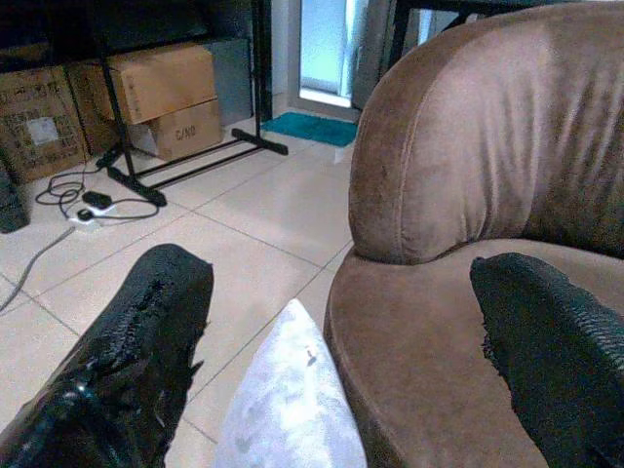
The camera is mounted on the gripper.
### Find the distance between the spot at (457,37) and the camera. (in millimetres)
584

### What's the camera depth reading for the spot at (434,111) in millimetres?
518

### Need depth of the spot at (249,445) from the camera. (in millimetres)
401

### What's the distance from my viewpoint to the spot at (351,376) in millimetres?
463

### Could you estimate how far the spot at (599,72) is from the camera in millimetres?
576

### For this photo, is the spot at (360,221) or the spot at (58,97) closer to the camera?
spot at (360,221)

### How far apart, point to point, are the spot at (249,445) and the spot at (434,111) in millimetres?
451

